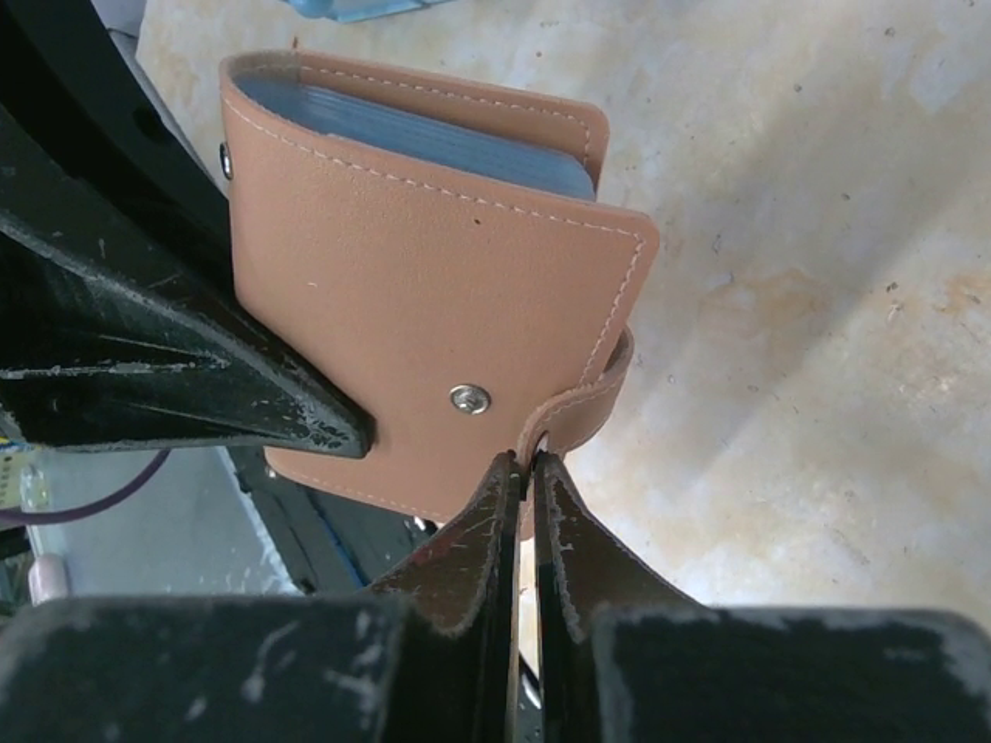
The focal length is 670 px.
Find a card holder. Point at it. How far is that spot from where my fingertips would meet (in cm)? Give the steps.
Where the fingertips would meet: at (530, 468), depth ≈ 14.9 cm
Card holder: at (445, 282), depth ≈ 12.3 cm
Forward = object depth - fingertip depth = 12.3 - 14.9 = -2.6 cm
Right of the fingertips ≈ -1.5 cm
Down from the fingertips ≈ -3.8 cm
Straight-line distance = √(forward² + right² + down²) = √((-2.6)² + (-1.5)² + (-3.8)²) = 4.8 cm
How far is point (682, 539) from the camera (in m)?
0.225
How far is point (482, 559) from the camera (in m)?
0.087
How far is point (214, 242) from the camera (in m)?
0.148
